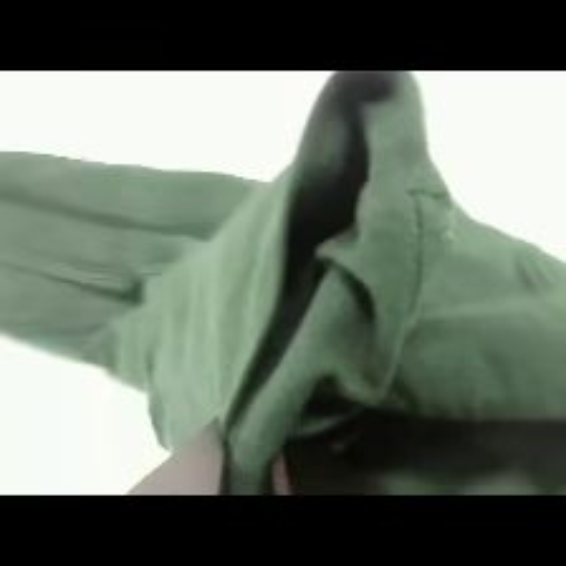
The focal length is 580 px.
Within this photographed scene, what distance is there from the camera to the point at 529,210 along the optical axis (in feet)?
0.895

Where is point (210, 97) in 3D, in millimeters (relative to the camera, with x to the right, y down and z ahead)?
(-21, -133, 353)

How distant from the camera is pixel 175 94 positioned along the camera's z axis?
0.366 m

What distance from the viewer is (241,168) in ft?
1.138

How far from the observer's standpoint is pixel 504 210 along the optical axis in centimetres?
27.8

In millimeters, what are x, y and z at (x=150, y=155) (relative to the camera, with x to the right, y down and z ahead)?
(-63, -106, 382)

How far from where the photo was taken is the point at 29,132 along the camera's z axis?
0.436 meters

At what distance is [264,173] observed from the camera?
340 mm

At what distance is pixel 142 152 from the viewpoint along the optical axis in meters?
0.385

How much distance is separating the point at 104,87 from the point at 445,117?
232 millimetres

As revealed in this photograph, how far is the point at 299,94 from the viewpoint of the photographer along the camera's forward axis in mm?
322

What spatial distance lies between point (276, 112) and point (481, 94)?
0.109 metres

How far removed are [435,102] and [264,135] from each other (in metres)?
0.097

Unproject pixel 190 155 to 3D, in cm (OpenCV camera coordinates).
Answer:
(-3.5, -10.1, 36.6)

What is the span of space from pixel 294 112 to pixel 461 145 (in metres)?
0.094

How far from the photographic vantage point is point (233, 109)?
345mm

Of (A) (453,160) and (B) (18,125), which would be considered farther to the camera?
(B) (18,125)

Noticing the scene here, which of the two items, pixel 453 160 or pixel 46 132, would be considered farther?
pixel 46 132

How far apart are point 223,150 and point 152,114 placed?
0.201ft
